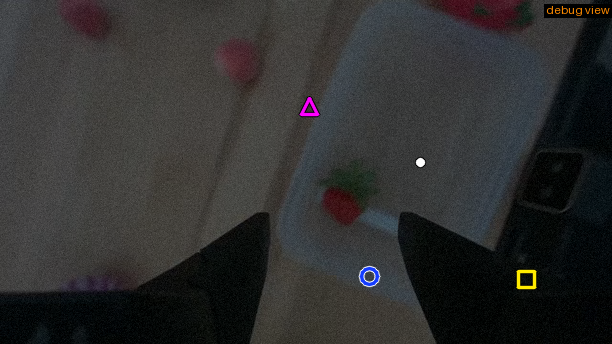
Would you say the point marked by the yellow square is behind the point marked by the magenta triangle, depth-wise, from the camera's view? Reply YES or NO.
NO
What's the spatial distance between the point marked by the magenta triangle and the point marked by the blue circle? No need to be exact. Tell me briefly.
Around 143 millimetres, point to point.
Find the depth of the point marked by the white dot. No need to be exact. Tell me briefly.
Looks like 241 millimetres.
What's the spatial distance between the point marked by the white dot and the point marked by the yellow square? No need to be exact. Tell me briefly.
Just about 188 millimetres.
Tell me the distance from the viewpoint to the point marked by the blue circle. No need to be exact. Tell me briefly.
About 247 millimetres from the camera.
